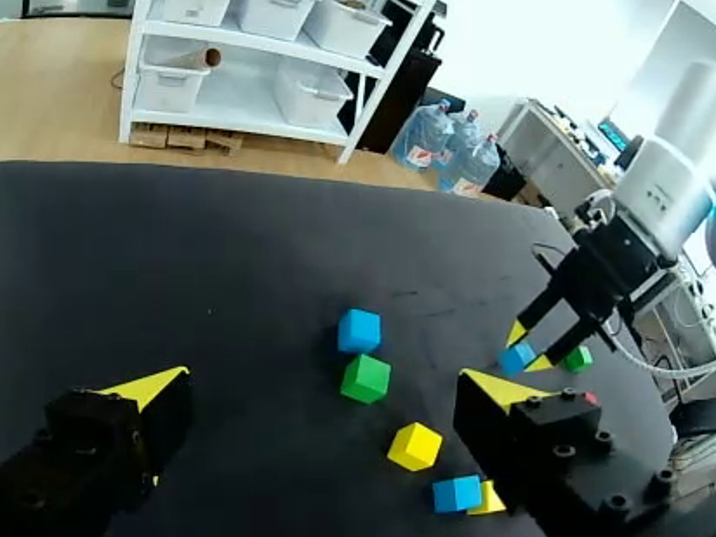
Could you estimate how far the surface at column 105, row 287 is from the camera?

roughly 25.4 cm

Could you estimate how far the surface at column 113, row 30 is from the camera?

roughly 180.7 cm

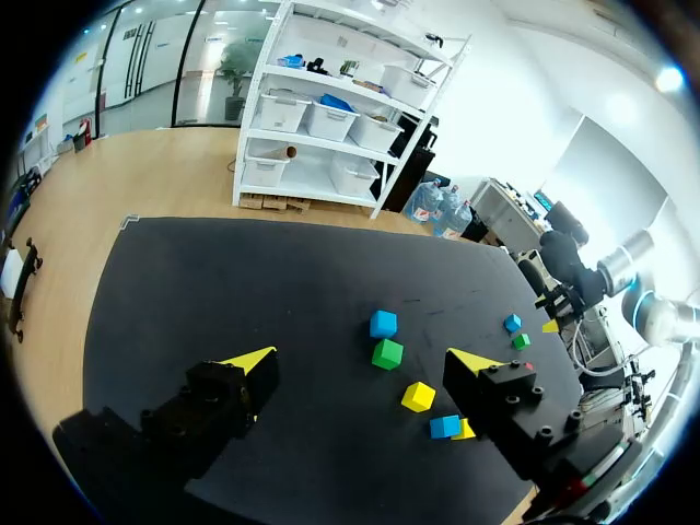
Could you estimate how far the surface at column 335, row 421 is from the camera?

roughly 22.6 cm

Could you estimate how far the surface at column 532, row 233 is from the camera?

roughly 245.2 cm

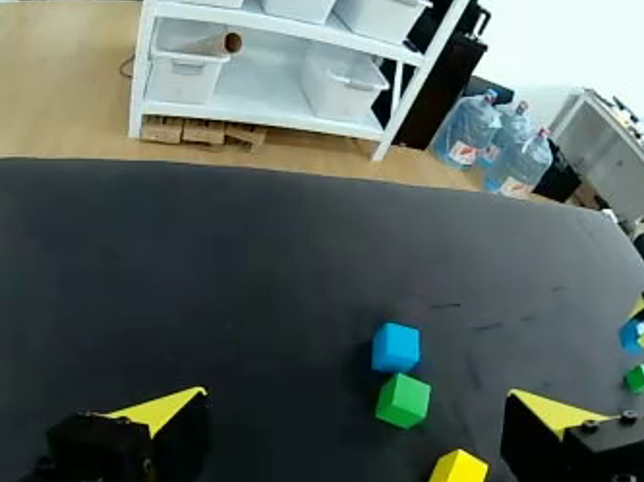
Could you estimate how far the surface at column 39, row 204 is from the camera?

roughly 31.1 cm

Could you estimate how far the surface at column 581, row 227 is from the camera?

roughly 66.4 cm

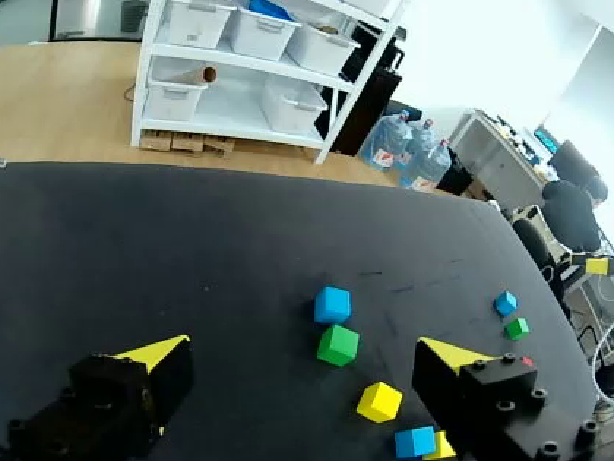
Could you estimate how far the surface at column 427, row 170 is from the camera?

roughly 203.6 cm

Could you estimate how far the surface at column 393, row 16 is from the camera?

roughly 124.6 cm

